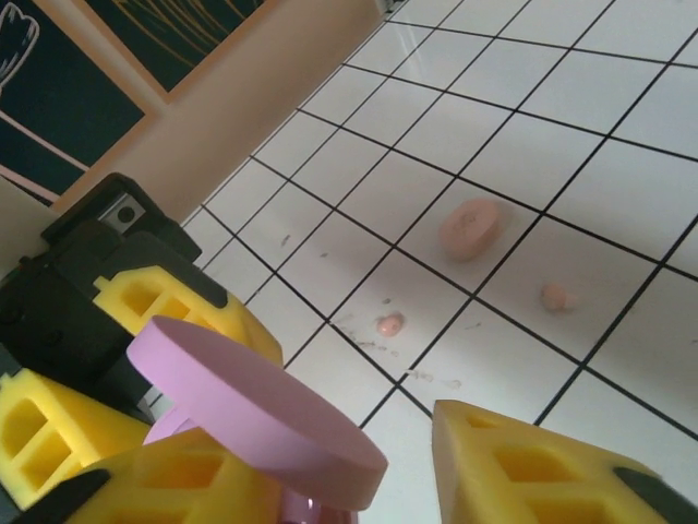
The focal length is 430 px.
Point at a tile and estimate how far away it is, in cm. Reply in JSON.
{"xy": [604, 275], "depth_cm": 33.6}
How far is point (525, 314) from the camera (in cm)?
34.6
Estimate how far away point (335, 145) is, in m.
0.559
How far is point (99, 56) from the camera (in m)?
0.528
